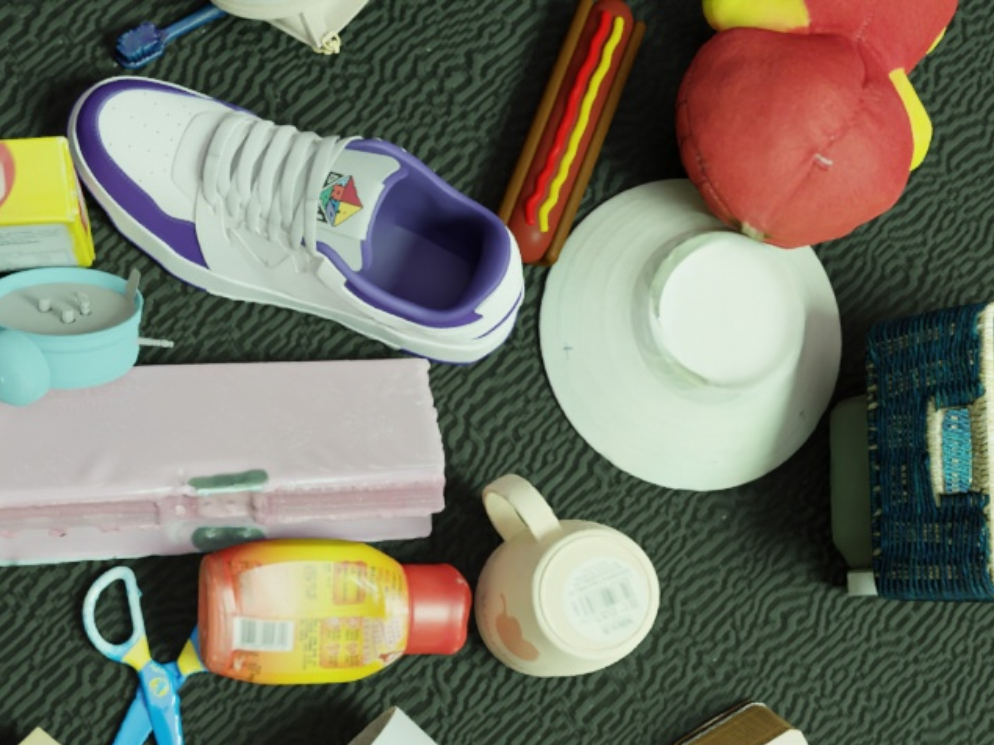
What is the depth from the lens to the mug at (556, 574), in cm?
73.0
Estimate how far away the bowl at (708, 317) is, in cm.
77.8
